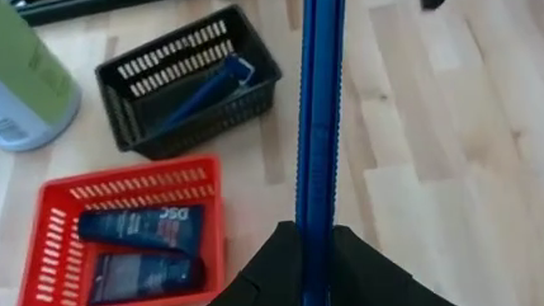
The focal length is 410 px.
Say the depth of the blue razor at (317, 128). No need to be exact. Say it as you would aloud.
Ten centimetres

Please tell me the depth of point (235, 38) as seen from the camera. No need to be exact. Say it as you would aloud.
Forty-four centimetres

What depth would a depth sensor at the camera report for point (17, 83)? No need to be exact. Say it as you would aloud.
Thirty-eight centimetres

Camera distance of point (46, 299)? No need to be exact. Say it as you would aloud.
Thirty-one centimetres

